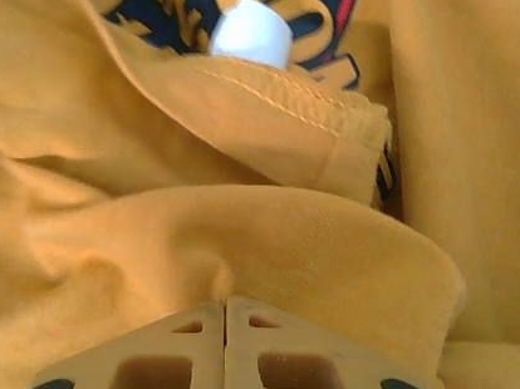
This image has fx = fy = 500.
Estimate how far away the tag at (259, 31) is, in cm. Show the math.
True span ≈ 1.9 cm
Edges: (218, 23), (292, 38)
Span in the image = √((292 - 218)² + (38 - 23)²) = 76 px
Depth = focal length · true span / span in the image = 500 · 1.9 / 76 = 12.5 cm
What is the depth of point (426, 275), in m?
0.100
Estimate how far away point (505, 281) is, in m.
0.128
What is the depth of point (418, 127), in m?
0.128
